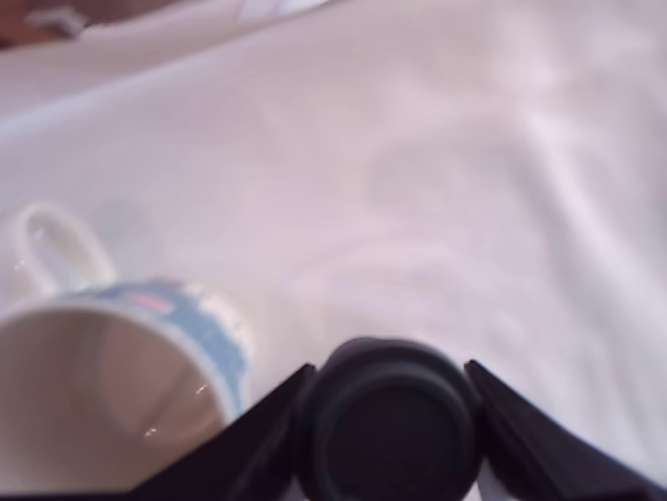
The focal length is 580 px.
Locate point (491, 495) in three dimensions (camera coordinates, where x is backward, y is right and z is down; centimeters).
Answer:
(-10.5, 2.9, 4.5)

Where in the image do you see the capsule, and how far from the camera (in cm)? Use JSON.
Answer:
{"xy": [392, 435], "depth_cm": 9.7}

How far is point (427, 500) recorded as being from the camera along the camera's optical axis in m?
0.10

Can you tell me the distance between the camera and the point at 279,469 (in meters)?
0.10

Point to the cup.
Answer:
(87,381)

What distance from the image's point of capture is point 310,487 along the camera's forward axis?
100mm

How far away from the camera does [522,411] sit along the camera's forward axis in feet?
0.33

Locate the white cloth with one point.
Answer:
[527, 171]

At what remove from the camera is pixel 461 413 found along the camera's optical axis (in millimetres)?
98

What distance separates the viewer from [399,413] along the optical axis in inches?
3.83

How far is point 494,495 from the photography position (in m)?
0.10

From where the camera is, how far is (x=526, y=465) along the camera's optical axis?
0.280 feet

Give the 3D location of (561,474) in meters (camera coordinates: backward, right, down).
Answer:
(-0.080, 0.032, 0.032)

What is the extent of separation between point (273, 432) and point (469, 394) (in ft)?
0.12
